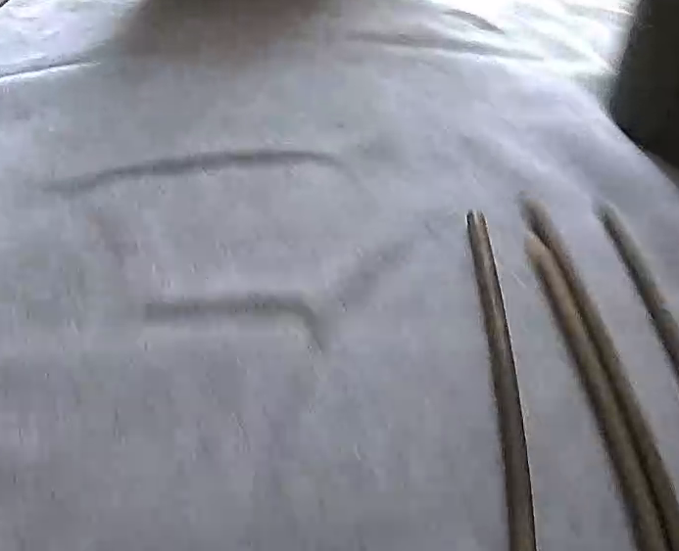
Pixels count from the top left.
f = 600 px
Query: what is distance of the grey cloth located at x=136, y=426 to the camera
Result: 136 mm
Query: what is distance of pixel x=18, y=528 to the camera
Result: 116 mm
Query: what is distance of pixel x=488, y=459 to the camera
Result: 131 mm
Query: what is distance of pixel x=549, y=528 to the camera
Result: 119 mm
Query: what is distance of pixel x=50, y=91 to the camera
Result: 262 mm
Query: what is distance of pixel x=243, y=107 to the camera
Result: 238 mm
